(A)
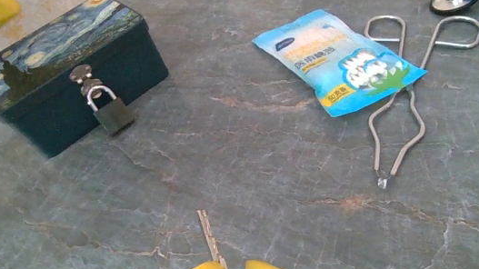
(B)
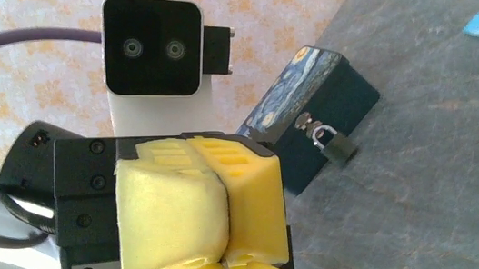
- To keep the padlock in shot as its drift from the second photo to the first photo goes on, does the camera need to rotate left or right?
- Left.
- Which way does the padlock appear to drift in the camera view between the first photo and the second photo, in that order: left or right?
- Right.
